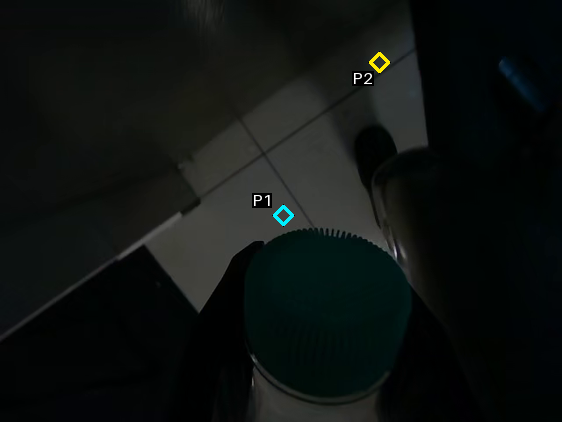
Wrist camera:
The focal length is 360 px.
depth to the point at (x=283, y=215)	65.5cm
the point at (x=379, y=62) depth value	56.9cm
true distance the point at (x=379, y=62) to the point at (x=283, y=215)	30.4cm
